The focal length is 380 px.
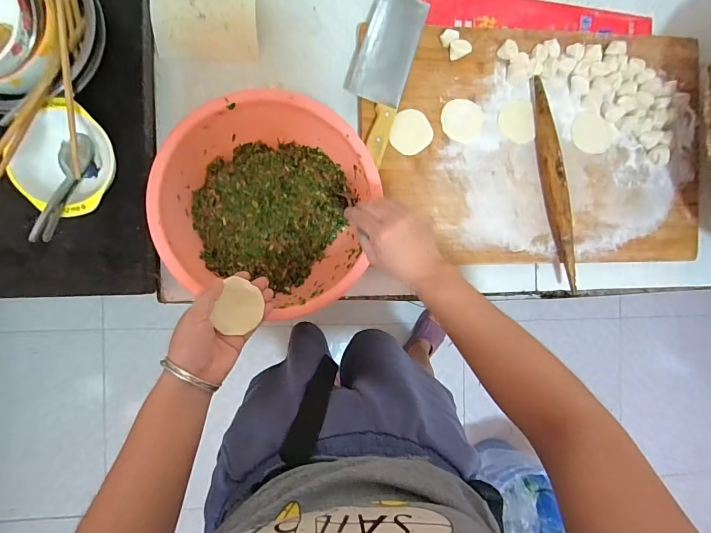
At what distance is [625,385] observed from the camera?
1.500m

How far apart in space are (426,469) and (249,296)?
0.865 ft

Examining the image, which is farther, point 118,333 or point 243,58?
point 118,333

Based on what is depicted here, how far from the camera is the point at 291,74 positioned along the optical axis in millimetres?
621

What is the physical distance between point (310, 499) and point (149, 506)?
14.5cm

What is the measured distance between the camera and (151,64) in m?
0.574

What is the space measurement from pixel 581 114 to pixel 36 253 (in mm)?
825

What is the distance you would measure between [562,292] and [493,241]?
6.56 inches

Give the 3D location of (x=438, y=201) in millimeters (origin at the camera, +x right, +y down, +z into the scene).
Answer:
(131, -101, 601)

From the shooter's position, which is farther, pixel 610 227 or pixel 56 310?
pixel 56 310

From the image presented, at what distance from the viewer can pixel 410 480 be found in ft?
1.103

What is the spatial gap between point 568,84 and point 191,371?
0.685 metres

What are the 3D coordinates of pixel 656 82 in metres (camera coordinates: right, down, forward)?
(0.492, -0.299, 0.624)

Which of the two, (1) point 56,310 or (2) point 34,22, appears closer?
(2) point 34,22

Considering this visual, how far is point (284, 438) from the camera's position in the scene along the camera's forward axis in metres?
0.403

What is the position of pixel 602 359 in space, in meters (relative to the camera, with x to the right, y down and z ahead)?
(0.966, 0.366, 1.463)

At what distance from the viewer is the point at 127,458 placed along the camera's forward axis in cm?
34.0

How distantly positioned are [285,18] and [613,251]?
25.49 inches

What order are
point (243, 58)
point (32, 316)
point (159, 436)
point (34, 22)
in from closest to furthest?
point (159, 436) → point (34, 22) → point (243, 58) → point (32, 316)

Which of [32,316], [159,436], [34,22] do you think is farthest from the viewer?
[32,316]

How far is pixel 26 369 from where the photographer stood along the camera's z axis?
1236mm

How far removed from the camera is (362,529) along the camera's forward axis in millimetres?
251

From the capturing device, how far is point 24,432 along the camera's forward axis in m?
1.263
